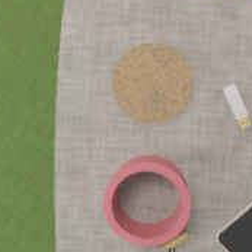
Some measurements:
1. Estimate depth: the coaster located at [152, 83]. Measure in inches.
Roughly 15.9 in.
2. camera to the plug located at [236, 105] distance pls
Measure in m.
Roughly 0.389 m.
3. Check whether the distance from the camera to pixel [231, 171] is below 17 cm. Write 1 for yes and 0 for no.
0
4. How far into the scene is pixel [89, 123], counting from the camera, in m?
Roughly 0.420 m.
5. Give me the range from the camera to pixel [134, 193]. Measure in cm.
Roughly 42.0 cm.
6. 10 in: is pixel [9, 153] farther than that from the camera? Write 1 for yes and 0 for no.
1
